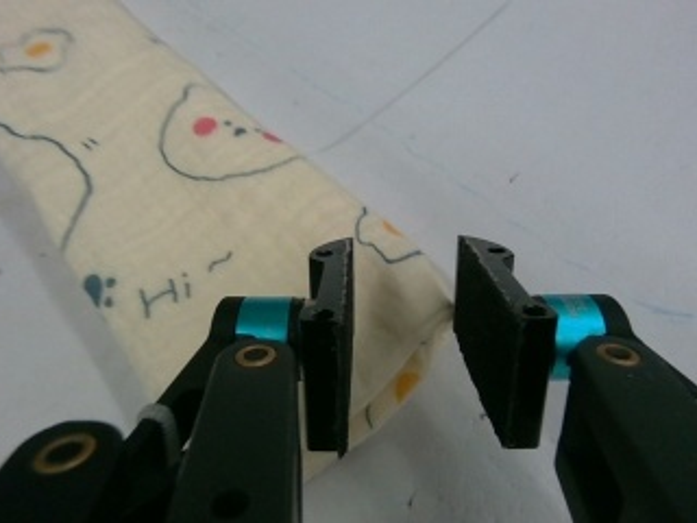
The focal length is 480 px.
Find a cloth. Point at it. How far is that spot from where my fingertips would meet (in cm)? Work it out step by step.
Where the fingertips would meet: at (394, 288), depth ≈ 11.2 cm
Cloth: at (188, 208), depth ≈ 13.9 cm
Forward = object depth - fingertip depth = 13.9 - 11.2 = 2.7 cm
Right of the fingertips ≈ -5.8 cm
Down from the fingertips ≈ -2.2 cm
Distance = √(forward² + right² + down²) = √(2.7² + (-5.8)² + (-2.2)²) = 6.8 cm
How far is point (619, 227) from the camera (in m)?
0.14
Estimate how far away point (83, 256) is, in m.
0.14
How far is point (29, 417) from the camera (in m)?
0.14
